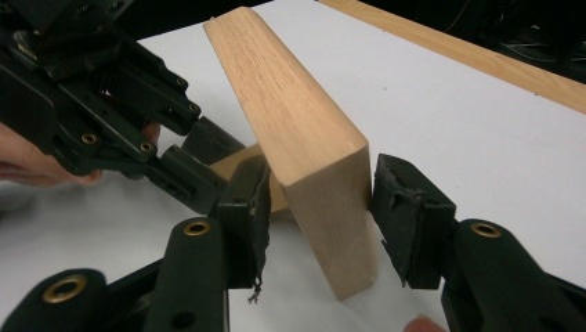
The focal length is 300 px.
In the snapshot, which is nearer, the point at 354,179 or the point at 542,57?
the point at 354,179

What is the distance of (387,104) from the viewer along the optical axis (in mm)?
296

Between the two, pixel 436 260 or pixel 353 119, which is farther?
pixel 353 119

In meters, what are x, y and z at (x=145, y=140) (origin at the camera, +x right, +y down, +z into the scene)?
(-0.068, -0.012, 0.138)

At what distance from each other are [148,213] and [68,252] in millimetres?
54

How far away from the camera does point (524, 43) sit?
1570 millimetres

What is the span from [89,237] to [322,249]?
182mm

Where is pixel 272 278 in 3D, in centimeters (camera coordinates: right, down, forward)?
(-1.2, 6.8, 18.1)

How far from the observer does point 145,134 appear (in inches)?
7.34

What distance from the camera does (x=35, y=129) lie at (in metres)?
0.125

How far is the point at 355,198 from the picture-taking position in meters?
0.093

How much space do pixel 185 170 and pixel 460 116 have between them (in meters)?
0.252

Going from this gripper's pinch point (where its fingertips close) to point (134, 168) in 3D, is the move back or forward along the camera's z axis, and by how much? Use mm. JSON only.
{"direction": "forward", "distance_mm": 26}

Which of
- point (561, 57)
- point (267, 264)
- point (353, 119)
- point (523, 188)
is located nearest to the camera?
point (267, 264)

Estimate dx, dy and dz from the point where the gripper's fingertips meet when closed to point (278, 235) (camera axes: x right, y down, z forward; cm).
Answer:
(-1.8, 4.0, 8.9)

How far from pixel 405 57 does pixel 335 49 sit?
0.086m

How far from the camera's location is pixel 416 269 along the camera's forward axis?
0.243 ft

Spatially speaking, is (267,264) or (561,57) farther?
(561,57)

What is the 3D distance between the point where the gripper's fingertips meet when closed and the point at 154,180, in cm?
8.3

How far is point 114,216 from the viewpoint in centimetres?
21.7

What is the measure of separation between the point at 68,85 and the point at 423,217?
0.155 m

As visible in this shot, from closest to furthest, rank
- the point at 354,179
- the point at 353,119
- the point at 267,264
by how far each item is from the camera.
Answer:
the point at 354,179 → the point at 267,264 → the point at 353,119

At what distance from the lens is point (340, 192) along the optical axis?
0.087 metres

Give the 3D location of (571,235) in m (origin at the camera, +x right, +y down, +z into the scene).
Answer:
(0.179, 0.045, 0.192)

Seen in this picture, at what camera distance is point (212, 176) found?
0.148 meters

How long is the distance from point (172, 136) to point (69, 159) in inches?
6.04

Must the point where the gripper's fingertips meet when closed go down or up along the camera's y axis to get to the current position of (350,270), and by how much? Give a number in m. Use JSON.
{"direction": "down", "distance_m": 0.043}
